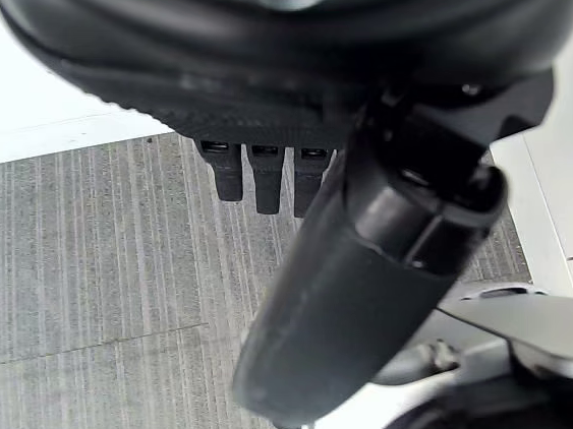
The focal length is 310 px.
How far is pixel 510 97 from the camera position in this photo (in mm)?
55

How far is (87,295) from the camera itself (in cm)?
67.5

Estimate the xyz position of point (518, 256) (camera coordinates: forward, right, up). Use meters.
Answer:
(0.614, 0.482, -0.088)

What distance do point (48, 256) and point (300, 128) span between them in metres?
0.816

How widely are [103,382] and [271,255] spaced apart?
16.42 inches

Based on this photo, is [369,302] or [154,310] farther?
[154,310]

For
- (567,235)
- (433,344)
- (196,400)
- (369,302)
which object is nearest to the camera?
(369,302)

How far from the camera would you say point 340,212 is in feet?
0.185

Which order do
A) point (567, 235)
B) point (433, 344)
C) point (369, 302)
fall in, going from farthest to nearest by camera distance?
point (567, 235) > point (433, 344) > point (369, 302)

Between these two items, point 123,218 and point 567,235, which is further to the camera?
point 123,218

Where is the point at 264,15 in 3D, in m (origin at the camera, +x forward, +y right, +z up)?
(0.048, -0.003, 0.030)

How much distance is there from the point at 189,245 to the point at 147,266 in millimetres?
99

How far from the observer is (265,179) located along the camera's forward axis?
141 millimetres

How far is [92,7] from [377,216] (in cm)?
5.5

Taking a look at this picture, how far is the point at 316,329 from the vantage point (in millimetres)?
68

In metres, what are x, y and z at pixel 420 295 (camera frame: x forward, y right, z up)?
(0.056, 0.025, -0.015)

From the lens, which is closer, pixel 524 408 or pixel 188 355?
pixel 524 408

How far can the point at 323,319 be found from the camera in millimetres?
65

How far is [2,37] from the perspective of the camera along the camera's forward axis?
0.440 metres

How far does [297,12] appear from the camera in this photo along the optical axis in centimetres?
4.7

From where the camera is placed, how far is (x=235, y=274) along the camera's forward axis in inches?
26.16

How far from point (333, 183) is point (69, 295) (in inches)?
31.17
